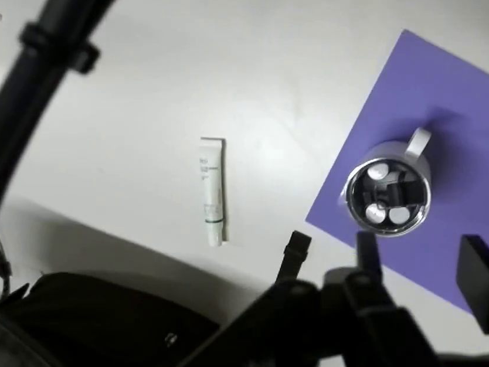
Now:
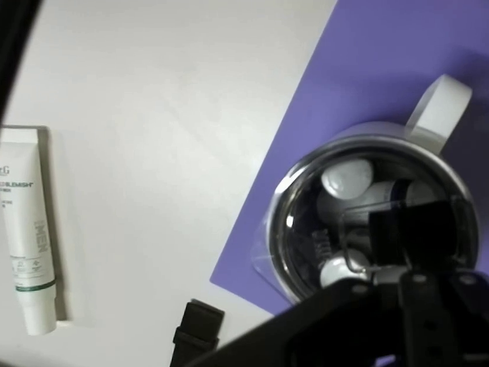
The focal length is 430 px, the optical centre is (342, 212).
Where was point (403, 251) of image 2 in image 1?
[398, 199]
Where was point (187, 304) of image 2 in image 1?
[292, 233]
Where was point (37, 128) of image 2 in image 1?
[221, 139]
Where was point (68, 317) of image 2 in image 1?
[227, 239]
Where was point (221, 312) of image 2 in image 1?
[310, 238]
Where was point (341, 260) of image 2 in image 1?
[375, 204]
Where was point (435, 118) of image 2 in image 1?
[414, 147]
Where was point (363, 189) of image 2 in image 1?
[384, 175]
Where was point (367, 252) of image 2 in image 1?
[386, 201]
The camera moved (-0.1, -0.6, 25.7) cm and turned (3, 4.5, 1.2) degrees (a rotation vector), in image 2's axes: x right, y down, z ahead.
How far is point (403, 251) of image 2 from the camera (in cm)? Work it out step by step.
Same point in image 1: (398, 199)
Lens distortion: small
Without the rotation = (398, 199) rotated by (-3, -4.5, -1.2) degrees = (364, 221)
Parallax in x = 364 - 403 = -39 px
Pixels from centre = 364 - 342 = 22 px
Depth = (focal length · move right - pixels from centre · move ahead) / parallax = (430 · (-0.1) - 22 · 25.7) / (-39) = (-43 - 565.4) / (-39) = -608.4 / (-39) = 15.6 cm
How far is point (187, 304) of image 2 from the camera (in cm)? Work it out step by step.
Same point in image 1: (292, 233)
Lens distortion: small
Without the rotation = (292, 233) rotated by (-3, -4.5, -1.2) degrees = (258, 257)
Parallax in x = 258 - 187 = 71 px
Pixels from centre = 258 - 342 = -84 px
Depth = (focal length · move right - pixels from centre · move ahead) / parallax = (430 · (-0.1) - (-84) · 25.7) / 71 = (-43 - (-2158.8)) / 71 = 2115.8 / 71 = 29.8 cm
